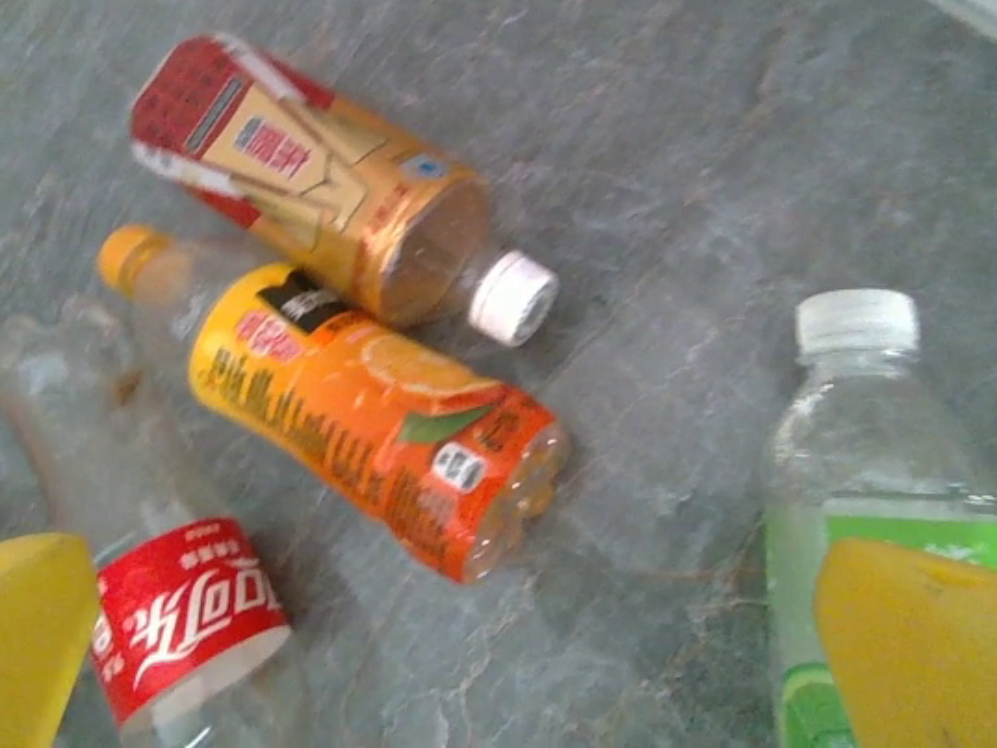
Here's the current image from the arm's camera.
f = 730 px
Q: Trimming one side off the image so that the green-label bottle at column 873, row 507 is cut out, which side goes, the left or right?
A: right
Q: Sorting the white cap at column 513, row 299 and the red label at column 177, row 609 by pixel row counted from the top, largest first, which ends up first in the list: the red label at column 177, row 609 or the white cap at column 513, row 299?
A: the red label
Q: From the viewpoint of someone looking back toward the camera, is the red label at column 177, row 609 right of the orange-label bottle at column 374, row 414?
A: yes
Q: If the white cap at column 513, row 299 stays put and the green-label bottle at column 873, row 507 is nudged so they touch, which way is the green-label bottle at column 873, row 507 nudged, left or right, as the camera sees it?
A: left
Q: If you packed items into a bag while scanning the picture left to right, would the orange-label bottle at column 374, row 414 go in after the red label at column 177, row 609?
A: yes
